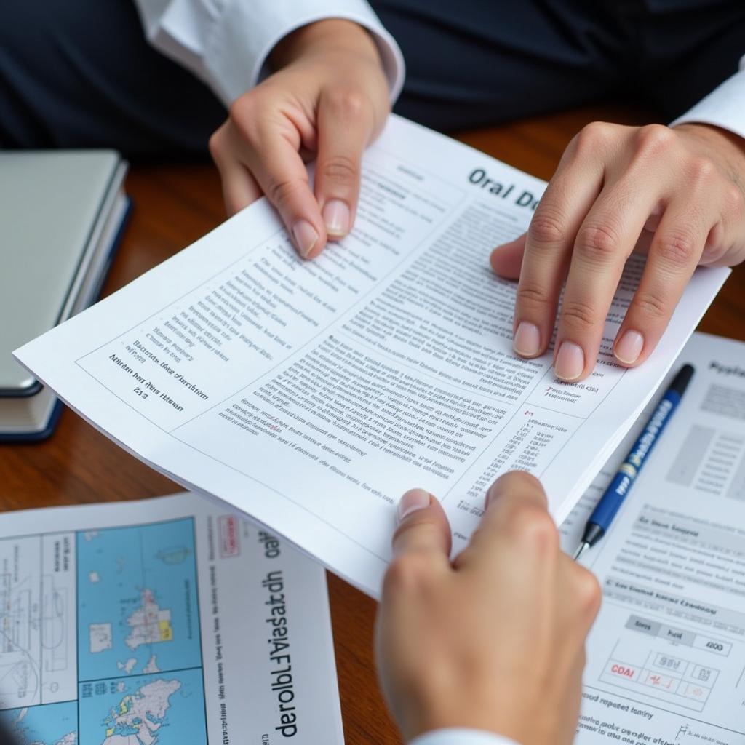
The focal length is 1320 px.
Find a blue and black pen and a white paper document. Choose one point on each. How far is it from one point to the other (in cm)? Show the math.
Blue and black pen: pixel (634, 462), depth: about 61.4 cm
White paper document: pixel (356, 361), depth: about 58.0 cm
Offset across the image: about 13.6 cm
Depth offset = 61.4 - 58.0 = 3.4 cm
Straight-line distance = sqrt(offset across the image^2 + depth offset^2) = sqrt(13.6^2 + 3.4^2) = 14.0 cm
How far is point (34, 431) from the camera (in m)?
0.65
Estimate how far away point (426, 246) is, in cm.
65.0
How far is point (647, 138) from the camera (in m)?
0.59
